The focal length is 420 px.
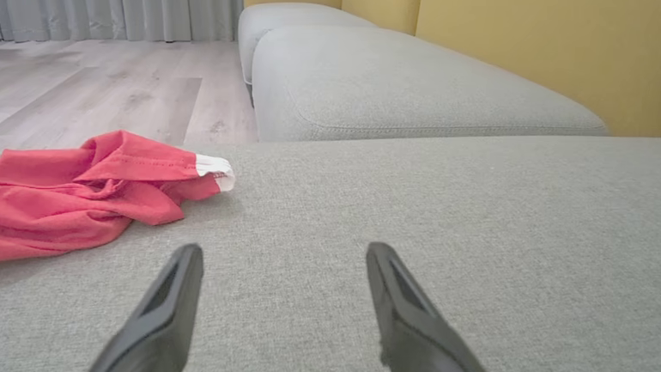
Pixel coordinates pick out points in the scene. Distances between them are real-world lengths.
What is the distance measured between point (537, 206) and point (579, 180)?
7.7 cm

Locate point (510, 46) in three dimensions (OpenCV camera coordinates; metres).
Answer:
(0.444, -0.344, 1.129)

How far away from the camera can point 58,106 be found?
171.7 centimetres

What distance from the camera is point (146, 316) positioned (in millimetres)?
74

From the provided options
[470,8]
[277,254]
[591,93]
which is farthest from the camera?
[470,8]

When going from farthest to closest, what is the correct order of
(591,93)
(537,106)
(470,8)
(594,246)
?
(470,8)
(591,93)
(537,106)
(594,246)

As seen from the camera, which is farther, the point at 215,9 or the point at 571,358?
the point at 215,9

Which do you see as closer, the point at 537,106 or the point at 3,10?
the point at 537,106

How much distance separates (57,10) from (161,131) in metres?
2.527

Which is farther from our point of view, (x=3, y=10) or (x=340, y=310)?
(x=3, y=10)

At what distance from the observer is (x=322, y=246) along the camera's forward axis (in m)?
0.263

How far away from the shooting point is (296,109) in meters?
0.723

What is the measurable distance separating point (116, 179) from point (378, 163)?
0.737 feet

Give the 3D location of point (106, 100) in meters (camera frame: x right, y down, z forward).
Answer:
(-1.012, -0.388, 1.830)

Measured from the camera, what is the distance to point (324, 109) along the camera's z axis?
692 mm

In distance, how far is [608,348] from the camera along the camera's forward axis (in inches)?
8.42

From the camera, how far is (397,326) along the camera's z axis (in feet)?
0.268

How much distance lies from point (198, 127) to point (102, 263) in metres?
1.446

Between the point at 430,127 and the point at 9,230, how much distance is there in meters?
0.573

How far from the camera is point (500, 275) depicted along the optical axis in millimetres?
253

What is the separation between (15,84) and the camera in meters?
1.999

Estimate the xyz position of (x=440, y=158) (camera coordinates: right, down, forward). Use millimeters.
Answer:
(103, -25, 416)

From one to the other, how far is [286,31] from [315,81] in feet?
2.326
